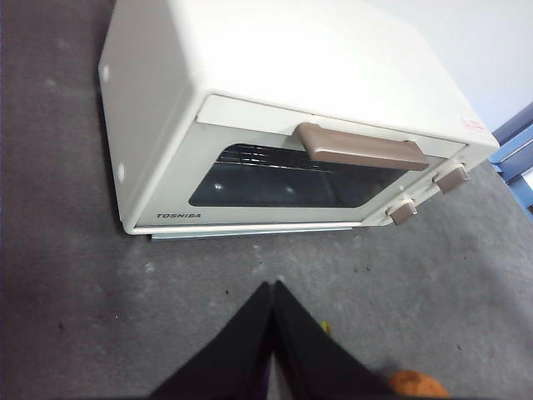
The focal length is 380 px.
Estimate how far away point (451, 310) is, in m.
0.557
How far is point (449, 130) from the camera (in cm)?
35.8
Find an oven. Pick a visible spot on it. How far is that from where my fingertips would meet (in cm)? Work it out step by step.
Where the fingertips would meet: pixel (275, 291), depth ~ 12.3 cm
Oven: pixel (283, 100), depth ~ 24.0 cm
Forward = object depth - fingertip depth = 24.0 - 12.3 = 11.7 cm
Right of the fingertips ~ 0.6 cm
Down from the fingertips ~ -9.3 cm
Straight-line distance = sqrt(forward**2 + right**2 + down**2) = sqrt(11.7**2 + 0.6**2 + (-9.3)**2) = 15.0 cm
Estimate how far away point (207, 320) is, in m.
0.354
